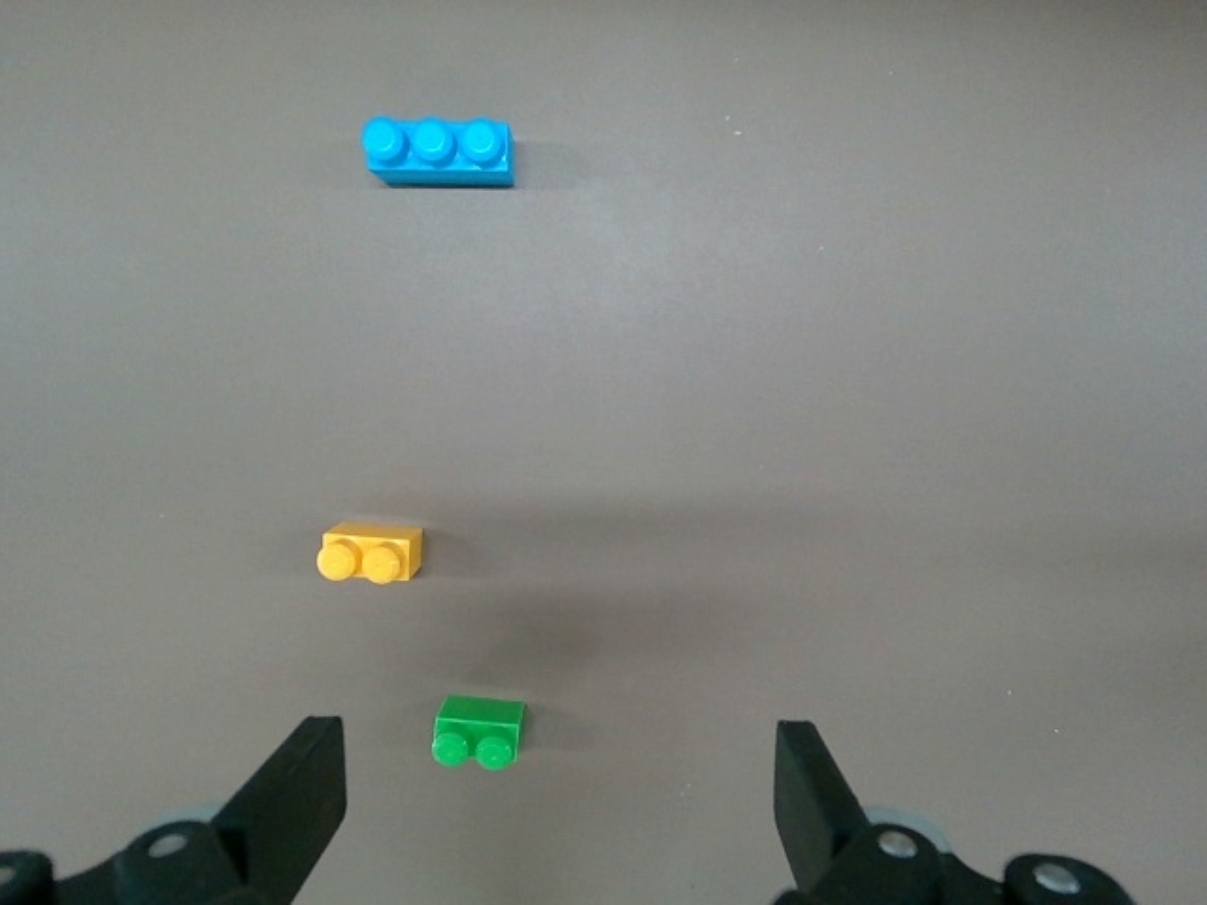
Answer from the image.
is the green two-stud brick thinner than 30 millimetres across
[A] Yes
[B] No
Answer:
B
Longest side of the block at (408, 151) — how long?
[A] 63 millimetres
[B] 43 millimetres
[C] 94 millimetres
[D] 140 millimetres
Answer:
C
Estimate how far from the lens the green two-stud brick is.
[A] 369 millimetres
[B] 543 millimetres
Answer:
B
